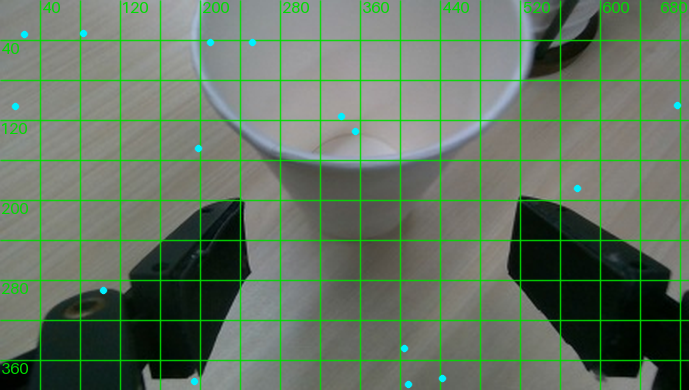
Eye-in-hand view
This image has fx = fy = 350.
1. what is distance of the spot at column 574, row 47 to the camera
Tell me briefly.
Somewhere near 214 mm.
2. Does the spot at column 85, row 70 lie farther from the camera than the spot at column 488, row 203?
Yes.
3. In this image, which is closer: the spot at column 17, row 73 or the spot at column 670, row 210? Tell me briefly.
The spot at column 670, row 210, I think.
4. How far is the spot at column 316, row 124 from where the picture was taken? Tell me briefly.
About 180 mm from the camera.
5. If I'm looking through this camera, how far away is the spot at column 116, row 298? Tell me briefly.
65 mm.
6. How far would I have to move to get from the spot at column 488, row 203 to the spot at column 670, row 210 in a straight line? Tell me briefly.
95 mm or so.
